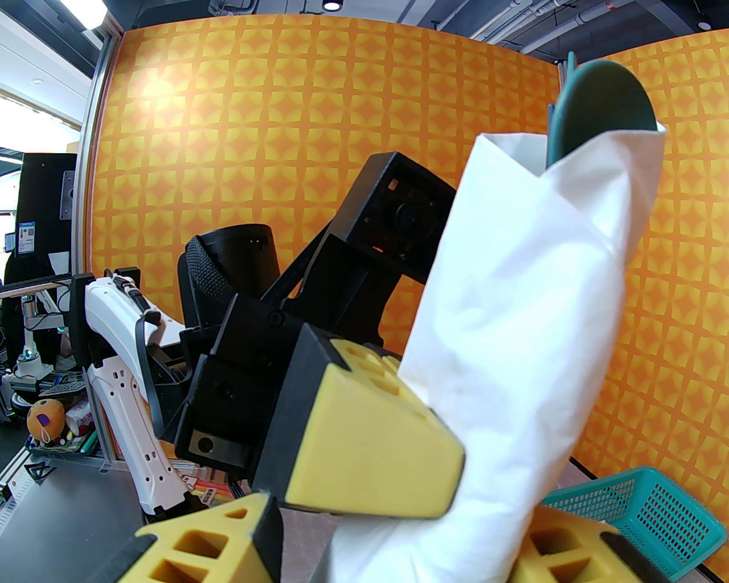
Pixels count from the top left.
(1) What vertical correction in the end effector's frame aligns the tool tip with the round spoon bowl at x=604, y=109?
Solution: 0.096 m up
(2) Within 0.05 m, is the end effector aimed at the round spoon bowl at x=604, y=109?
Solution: No
